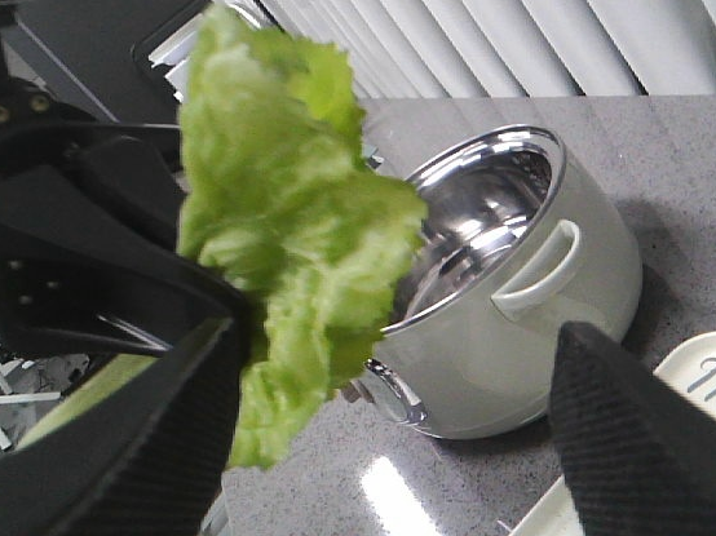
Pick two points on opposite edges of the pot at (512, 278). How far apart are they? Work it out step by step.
Actual span ≈ 23.6 cm
Opposite edges: (469, 439), (552, 133)
Span in the image = √((552 - 469)² + (439 - 133)²) = 317 px
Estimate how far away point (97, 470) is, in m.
0.069
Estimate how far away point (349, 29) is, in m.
1.267
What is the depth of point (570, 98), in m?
0.877
